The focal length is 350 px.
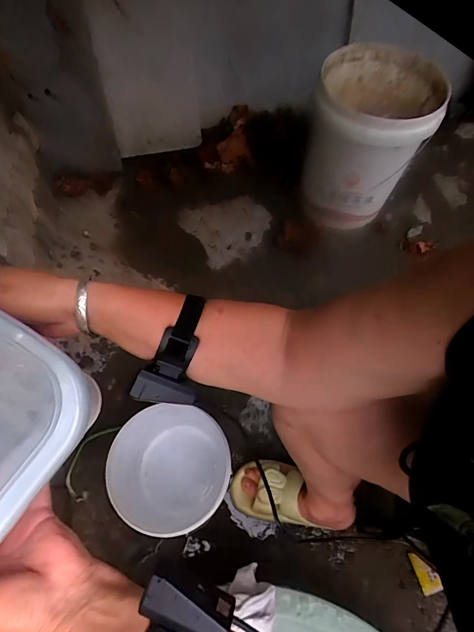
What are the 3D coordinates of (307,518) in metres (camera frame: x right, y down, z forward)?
(0.134, 0.384, 0.665)

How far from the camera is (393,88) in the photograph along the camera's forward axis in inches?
33.15

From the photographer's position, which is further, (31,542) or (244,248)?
(244,248)

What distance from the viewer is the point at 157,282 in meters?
0.977

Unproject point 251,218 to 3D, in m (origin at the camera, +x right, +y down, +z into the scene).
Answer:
(0.043, -0.293, 1.045)

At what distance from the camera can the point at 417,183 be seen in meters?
1.079

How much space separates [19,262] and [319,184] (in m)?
0.749

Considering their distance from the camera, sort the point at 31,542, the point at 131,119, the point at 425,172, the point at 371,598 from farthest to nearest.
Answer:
the point at 425,172, the point at 131,119, the point at 371,598, the point at 31,542

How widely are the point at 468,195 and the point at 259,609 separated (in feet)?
3.798

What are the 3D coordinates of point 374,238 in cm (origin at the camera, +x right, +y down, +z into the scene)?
(39.2, -22.2, 99.9)

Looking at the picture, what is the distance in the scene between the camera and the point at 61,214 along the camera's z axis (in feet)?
3.373

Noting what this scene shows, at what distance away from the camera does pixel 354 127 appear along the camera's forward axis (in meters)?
0.686

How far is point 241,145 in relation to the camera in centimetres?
106.4

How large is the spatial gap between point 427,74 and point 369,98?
0.414 feet

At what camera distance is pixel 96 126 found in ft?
3.123

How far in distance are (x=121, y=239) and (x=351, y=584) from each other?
1.016 meters

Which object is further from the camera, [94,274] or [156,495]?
[94,274]

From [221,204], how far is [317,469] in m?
0.819

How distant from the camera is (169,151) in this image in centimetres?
106.1

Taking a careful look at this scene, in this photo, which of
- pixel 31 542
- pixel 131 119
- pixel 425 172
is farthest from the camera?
pixel 425 172

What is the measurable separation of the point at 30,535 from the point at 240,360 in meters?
0.246

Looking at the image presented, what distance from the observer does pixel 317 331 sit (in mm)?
320

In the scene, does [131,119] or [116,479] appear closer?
[116,479]
